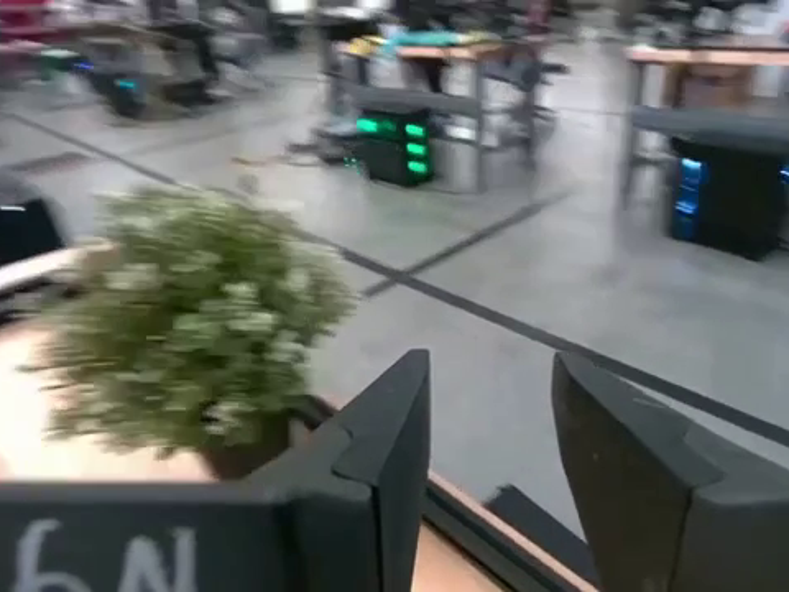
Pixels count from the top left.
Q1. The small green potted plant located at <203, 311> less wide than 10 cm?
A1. nope

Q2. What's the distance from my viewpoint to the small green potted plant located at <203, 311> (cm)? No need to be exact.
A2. 28 cm

